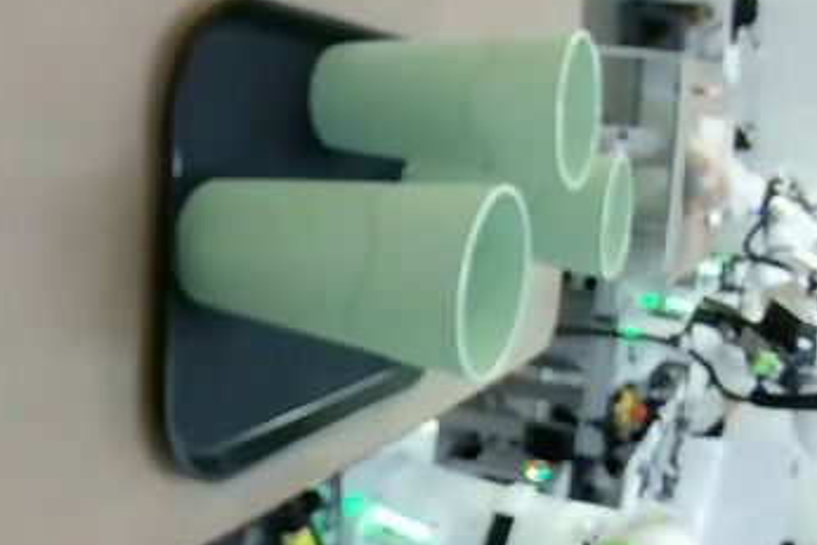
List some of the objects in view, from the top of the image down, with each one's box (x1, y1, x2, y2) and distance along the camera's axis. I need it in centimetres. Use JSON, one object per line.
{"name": "light green cup", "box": [309, 31, 602, 189], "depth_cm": 43.6}
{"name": "light green cup", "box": [404, 151, 635, 281], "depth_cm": 54.7}
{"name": "light green cup", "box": [175, 179, 531, 382], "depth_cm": 34.6}

